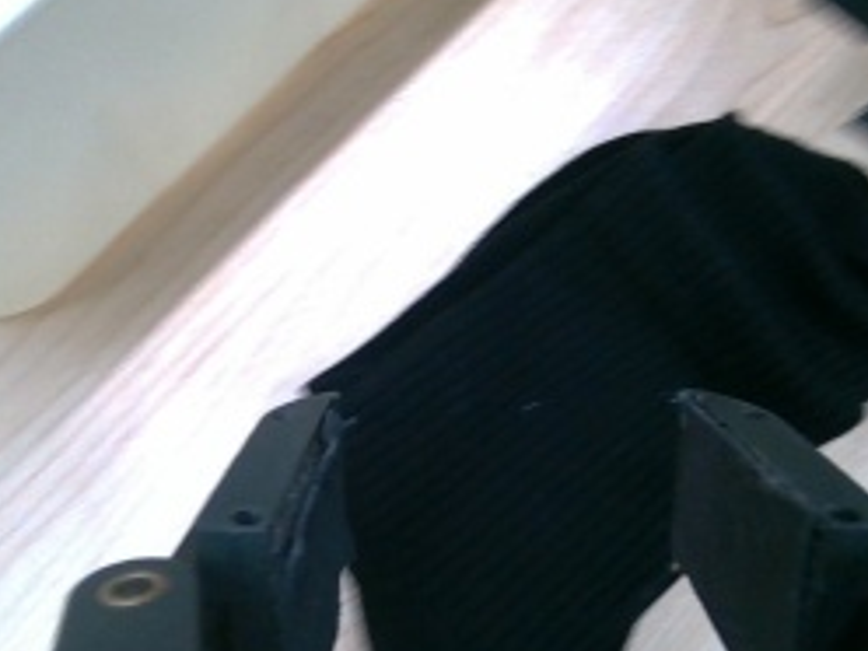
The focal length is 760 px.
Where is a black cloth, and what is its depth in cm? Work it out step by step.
Location: (684, 267)
Edges: (370, 635), (843, 162)
Size in the image = √((843 - 370)² + (635 - 162)²) = 669 px
True size ≈ 15.9 cm
Depth = focal length · true size / size in the image = 760 · 15.9 / 669 = 18.1 cm
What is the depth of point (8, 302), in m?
0.171
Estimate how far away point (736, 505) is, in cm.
8.6
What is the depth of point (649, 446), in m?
0.175
